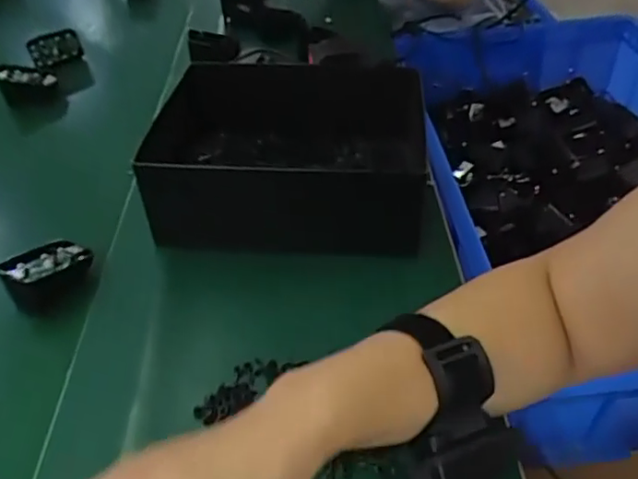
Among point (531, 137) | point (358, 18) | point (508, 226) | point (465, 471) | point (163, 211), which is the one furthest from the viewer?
point (358, 18)

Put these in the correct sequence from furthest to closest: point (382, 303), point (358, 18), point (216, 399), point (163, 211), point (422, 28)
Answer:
1. point (358, 18)
2. point (422, 28)
3. point (382, 303)
4. point (163, 211)
5. point (216, 399)

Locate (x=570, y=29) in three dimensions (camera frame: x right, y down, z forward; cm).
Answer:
(36.0, -30.1, 84.6)

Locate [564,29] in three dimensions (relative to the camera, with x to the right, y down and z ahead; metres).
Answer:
(0.353, -0.302, 0.848)

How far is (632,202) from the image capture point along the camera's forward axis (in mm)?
304

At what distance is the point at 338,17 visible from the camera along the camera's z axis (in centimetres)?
109.8

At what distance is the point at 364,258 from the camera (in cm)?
50.7

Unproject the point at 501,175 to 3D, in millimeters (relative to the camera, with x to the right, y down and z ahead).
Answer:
(241, -85, 782)

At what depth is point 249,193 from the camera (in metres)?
0.47

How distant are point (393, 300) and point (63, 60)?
54.4 centimetres

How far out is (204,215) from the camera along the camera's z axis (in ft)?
1.59

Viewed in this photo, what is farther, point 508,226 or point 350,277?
point 508,226

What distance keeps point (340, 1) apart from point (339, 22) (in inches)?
2.88

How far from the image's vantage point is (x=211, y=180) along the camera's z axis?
18.06 inches

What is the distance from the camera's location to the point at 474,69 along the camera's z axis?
836 mm

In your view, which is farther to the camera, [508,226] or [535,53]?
[535,53]

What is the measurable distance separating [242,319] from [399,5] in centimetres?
55.0

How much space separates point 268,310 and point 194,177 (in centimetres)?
17.0

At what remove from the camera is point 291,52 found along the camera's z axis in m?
0.73

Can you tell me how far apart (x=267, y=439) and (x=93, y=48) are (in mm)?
1709

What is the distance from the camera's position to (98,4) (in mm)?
1545

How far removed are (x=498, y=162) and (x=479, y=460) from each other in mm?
564

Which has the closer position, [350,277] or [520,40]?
[350,277]
